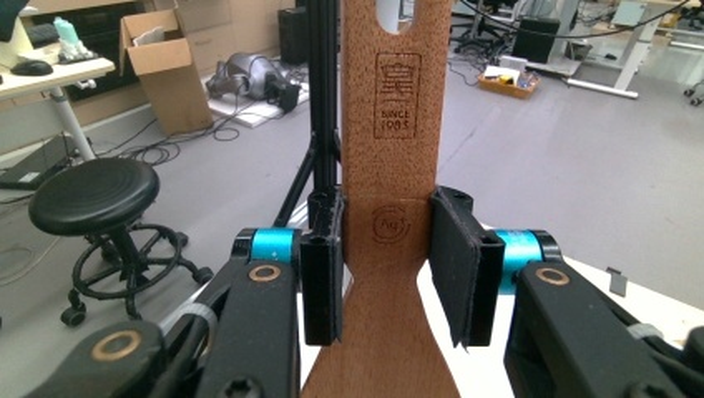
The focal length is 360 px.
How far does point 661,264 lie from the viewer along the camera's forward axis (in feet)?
4.573

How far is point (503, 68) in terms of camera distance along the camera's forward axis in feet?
9.351

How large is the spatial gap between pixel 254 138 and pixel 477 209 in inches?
50.22

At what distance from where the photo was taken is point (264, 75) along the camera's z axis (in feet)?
7.536

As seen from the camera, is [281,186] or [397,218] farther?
[281,186]

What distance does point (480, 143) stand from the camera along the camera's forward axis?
211.2 centimetres

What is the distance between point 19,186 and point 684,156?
3453mm

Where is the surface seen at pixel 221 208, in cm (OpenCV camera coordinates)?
(-57.4, 4.0, 158.3)

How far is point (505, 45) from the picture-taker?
10.969ft

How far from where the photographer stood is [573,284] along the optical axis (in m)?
0.067

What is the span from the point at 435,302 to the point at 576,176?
1.738 meters

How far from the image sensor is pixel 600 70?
3.173m

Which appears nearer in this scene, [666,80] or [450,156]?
[450,156]

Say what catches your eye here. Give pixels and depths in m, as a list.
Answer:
- stamped handle (391, 150): 0.092 m

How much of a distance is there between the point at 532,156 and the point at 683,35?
396.3 cm

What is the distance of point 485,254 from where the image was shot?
7.2cm

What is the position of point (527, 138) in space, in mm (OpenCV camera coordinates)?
(1059, -368, 2174)

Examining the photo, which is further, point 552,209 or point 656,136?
point 656,136
